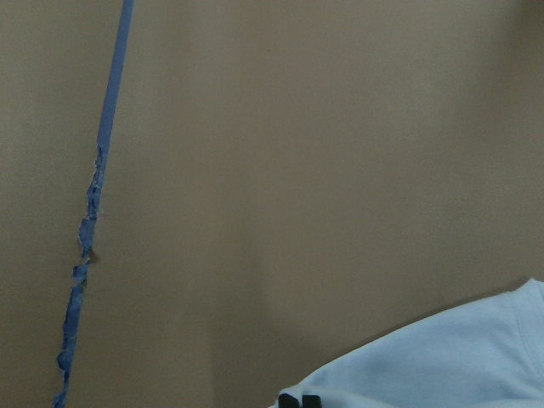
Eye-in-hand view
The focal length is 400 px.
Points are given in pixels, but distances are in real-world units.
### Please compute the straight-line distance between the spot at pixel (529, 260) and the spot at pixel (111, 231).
Estimated: 27.0 centimeters.

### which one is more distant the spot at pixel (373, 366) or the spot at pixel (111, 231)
the spot at pixel (111, 231)

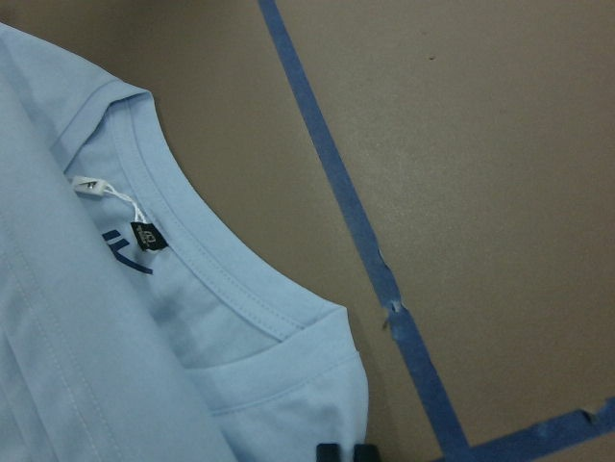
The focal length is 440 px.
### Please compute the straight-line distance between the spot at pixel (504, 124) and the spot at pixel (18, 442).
Estimated: 25.1 centimeters.

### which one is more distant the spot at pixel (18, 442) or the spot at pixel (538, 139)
the spot at pixel (538, 139)

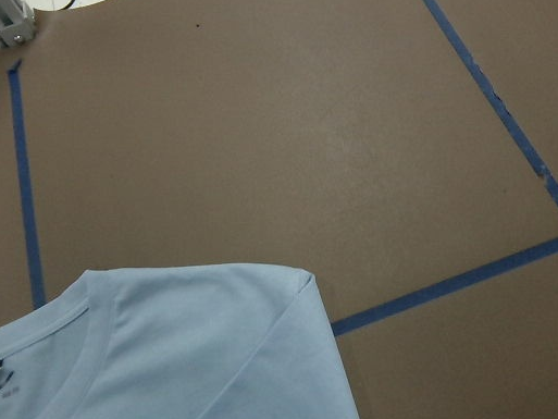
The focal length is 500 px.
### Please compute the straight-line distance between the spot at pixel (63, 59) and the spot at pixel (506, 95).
Estimated: 41.2 centimeters.

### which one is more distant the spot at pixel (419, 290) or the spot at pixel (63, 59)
the spot at pixel (63, 59)

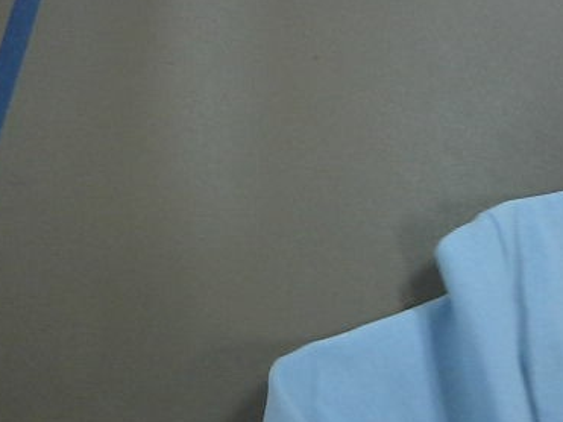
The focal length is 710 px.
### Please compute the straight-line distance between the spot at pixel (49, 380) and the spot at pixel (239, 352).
Estimated: 6.0 centimeters.

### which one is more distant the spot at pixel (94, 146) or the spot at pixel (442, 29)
the spot at pixel (442, 29)

